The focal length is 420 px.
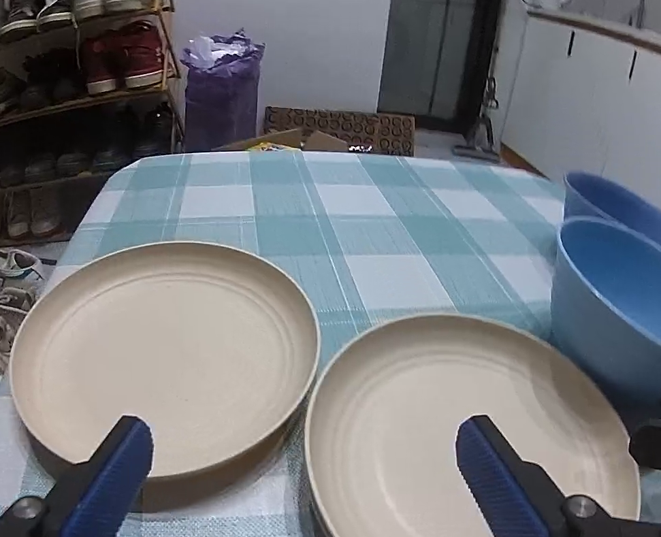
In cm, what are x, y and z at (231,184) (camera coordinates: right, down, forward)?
(-11.3, -9.8, 46.9)

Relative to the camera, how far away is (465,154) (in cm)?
204.7

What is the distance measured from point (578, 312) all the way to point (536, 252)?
0.693ft

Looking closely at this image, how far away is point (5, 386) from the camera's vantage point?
20.4 cm

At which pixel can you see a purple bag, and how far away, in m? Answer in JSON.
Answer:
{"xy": [219, 82], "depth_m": 0.868}

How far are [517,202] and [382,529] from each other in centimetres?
48.6

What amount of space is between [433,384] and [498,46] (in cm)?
214.4

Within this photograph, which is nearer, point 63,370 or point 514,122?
point 63,370

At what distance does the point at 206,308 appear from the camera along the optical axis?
28.8 centimetres

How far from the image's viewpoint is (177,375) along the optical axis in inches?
9.37

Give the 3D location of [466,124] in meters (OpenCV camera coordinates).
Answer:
(0.730, -0.778, 2.065)

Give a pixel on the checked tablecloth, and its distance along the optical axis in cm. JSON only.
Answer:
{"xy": [376, 206], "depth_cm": 46.0}

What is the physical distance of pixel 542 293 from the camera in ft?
1.187

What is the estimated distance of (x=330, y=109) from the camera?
125.9 cm

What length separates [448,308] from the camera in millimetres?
327

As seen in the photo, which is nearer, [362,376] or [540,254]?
[362,376]

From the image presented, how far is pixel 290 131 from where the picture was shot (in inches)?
43.96

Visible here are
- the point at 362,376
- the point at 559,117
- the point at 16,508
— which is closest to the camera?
the point at 16,508

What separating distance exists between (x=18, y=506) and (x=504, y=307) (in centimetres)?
35.2

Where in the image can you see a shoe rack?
(52, 37)
